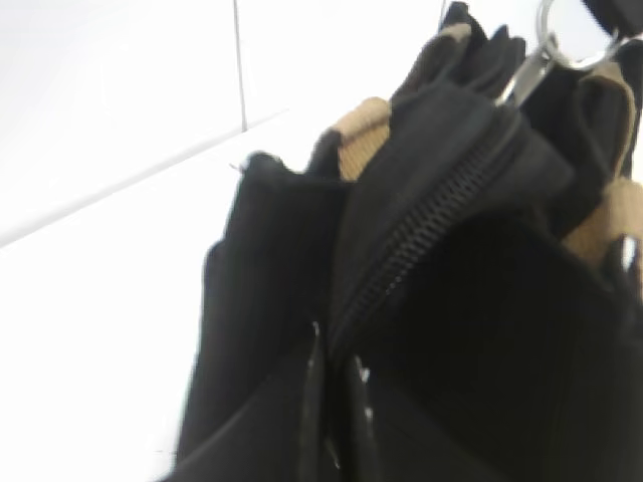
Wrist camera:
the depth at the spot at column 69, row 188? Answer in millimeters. 412
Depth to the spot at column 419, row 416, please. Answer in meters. 0.079
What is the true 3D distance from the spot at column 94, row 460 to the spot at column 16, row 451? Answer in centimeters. 4.3
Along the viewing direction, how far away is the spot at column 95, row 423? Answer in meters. 0.282
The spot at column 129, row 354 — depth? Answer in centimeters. 31.5
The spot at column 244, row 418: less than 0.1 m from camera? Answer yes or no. yes
